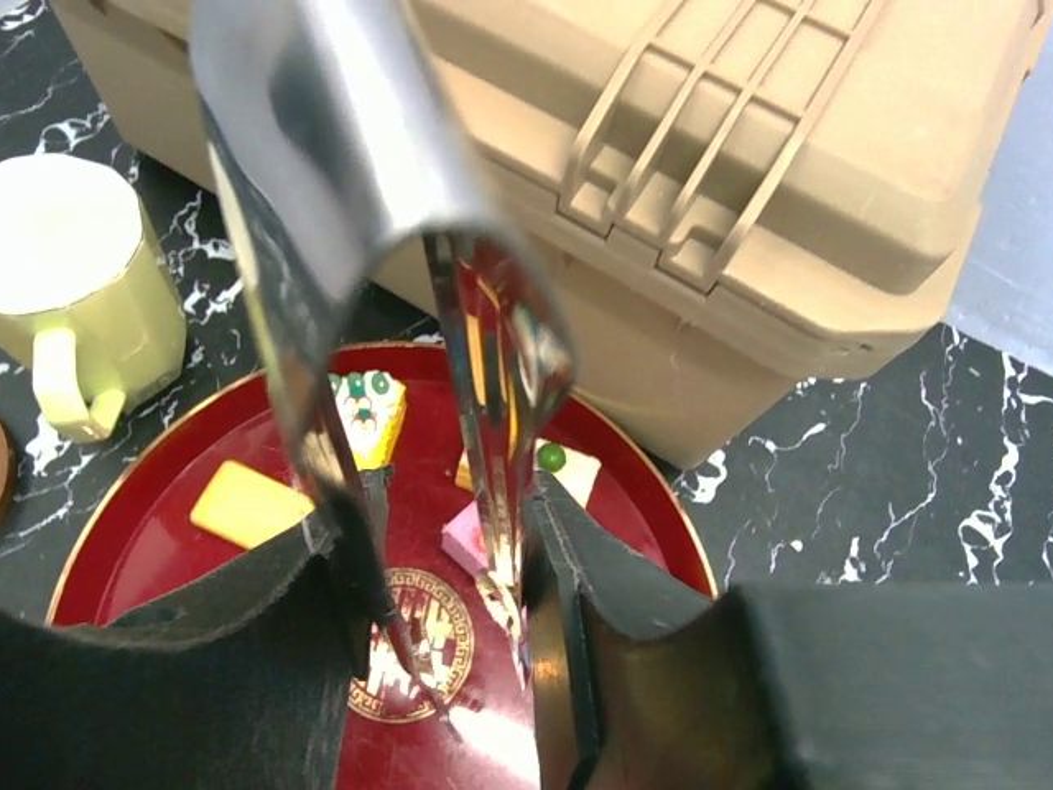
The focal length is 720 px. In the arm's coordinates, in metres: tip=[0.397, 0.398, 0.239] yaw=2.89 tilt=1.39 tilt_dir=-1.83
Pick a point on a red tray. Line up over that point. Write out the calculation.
Red tray: pixel (143, 552)
Going straight down, the gripper lands at: (435, 662)
Gap right in the picture ≈ -0.142 m
Gap up in the picture ≈ 0.049 m
Picture right, in the arm's axes = (cos(yaw), sin(yaw)) = (cos(2.89), sin(2.89)) = (-0.969, 0.249)
Picture up, in the arm's axes = (-sin(yaw), cos(yaw)) = (-0.249, -0.969)
Move = gap right × picture right + gap up × picture up = -0.142 × (-0.969, 0.249) + 0.049 × (-0.249, -0.969) = (0.125, -0.083) m
New position = tip + move = (0.397, 0.398) + (0.125, -0.083) = (0.522, 0.315) m
Distance to move = √(0.125² + (-0.083)²) = 0.150 m
Already lined up (within 0.02 m)? 0.150 ≥ 0.02, so no
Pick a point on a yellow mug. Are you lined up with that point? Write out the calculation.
Yellow mug: pixel (41, 247)
Going straight down, the gripper lands at: (435, 662)
Gap right in the picture ≈ -0.165 m
Gap up in the picture ≈ 0.139 m
Picture right, in the arm's axes = (cos(yaw), sin(yaw)) = (cos(2.89), sin(2.89)) = (-0.969, 0.249)
Picture up, in the arm's axes = (-sin(yaw), cos(yaw)) = (-0.249, -0.969)
Move = gap right × picture right + gap up × picture up = -0.165 × (-0.969, 0.249) + 0.139 × (-0.249, -0.969) = (0.125, -0.176) m
New position = tip + move = (0.397, 0.398) + (0.125, -0.176) = (0.522, 0.222) m
Distance to move = √(0.125² + (-0.176)²) = 0.216 m
Lined up (within 0.02 m)? 0.216 ≥ 0.02, so no
